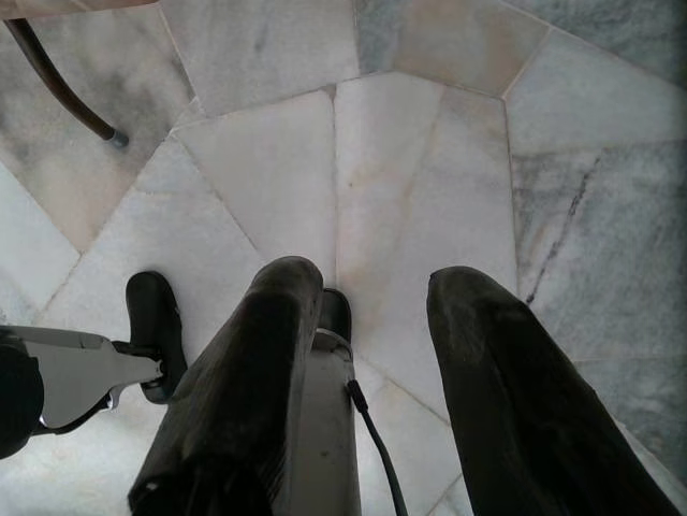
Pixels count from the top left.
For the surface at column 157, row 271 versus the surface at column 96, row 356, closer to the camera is the surface at column 96, row 356.
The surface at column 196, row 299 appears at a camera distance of 66 centimeters.
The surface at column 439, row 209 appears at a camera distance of 63 centimeters.
